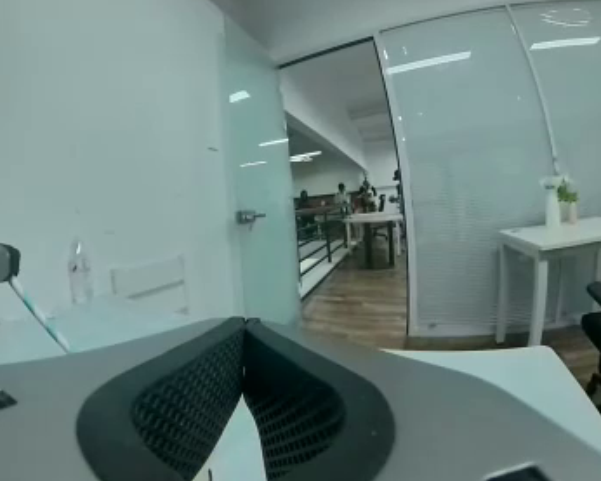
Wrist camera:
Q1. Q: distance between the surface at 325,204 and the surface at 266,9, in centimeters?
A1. 246.6 centimeters

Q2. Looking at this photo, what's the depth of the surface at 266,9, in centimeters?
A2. 191.5 centimeters

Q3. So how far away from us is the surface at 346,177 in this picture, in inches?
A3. 134.2 inches

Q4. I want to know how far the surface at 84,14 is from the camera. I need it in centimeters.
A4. 55.1 centimeters

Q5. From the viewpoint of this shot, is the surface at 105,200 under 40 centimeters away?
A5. nope

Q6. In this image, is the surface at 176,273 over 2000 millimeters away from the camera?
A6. nope

